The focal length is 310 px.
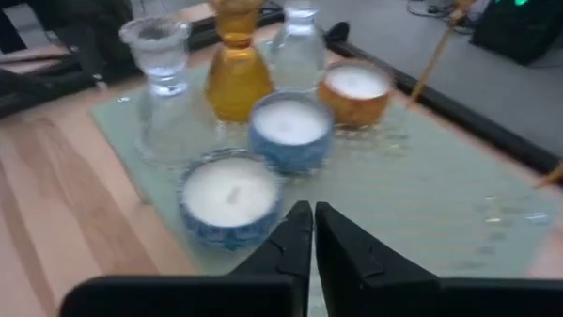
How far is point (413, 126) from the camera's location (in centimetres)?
49.7

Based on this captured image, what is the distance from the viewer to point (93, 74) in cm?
51.2

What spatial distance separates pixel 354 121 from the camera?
0.254 m

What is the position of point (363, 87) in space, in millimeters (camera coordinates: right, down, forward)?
(67, -57, 248)

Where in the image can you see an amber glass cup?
(234,71)

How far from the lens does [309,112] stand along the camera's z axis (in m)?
0.230

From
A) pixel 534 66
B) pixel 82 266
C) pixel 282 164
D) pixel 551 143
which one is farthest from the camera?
pixel 534 66

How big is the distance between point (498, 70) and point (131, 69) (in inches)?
97.42

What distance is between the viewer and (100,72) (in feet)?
1.690

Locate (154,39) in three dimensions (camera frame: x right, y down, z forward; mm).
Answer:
(-76, -71, 184)

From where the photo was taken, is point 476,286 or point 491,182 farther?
point 491,182

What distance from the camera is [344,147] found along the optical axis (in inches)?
9.92

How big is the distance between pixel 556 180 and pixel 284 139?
1.506ft

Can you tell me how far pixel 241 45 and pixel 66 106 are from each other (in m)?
0.407

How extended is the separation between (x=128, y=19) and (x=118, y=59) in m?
0.069

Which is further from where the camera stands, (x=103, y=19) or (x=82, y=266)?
(x=103, y=19)

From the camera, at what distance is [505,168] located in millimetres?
445

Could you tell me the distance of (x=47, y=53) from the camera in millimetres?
576
